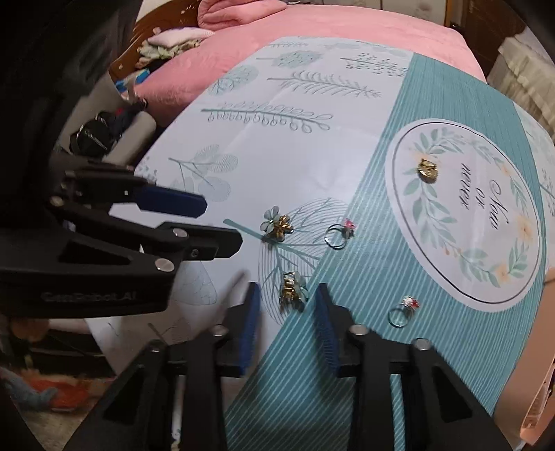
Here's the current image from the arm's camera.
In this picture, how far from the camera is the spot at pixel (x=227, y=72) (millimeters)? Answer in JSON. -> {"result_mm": 284}
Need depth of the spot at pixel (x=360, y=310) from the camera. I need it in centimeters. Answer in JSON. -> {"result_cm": 12.7}
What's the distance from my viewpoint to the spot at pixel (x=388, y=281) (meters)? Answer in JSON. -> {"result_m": 0.129}
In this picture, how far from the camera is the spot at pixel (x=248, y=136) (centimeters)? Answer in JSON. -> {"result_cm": 20.1}
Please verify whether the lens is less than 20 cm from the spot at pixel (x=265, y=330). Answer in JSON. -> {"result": true}
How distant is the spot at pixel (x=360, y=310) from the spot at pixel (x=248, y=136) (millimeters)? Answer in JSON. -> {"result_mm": 192}
